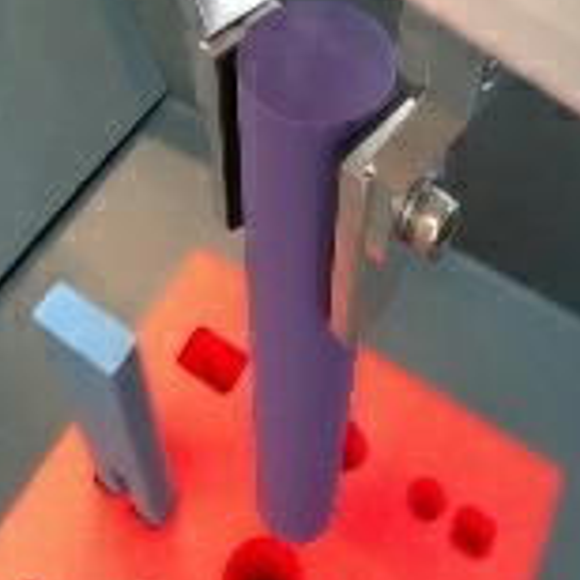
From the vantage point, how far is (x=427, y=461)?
11.81 inches

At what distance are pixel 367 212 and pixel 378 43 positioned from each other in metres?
0.034

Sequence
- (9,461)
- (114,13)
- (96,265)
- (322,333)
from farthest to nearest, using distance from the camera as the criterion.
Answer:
(114,13)
(96,265)
(9,461)
(322,333)

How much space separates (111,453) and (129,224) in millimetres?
218

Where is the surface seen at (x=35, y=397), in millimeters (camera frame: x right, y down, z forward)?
(-163, 52, 369)

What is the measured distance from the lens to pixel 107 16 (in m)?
0.495

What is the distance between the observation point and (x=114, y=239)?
1.435 ft

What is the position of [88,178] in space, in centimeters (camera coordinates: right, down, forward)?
(-16.0, -6.6, 47.0)

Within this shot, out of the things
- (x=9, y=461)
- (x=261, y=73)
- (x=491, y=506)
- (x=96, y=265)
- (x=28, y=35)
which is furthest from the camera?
(x=28, y=35)

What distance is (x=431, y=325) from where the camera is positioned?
1.332 ft

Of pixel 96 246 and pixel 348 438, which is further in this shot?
pixel 96 246

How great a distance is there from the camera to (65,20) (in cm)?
47.2

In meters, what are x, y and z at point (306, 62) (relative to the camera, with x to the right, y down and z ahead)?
(0.004, -0.037, 0.131)

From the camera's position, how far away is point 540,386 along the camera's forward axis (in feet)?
1.259

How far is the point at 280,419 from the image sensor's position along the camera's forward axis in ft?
0.606

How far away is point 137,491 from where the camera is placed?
0.853 feet

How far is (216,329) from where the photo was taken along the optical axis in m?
0.339

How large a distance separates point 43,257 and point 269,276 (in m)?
0.327

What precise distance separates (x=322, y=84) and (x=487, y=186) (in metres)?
0.302

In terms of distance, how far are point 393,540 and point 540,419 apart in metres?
0.145

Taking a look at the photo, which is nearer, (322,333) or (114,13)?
(322,333)

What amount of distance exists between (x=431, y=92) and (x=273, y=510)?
0.149m

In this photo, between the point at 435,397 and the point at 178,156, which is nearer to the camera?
the point at 435,397
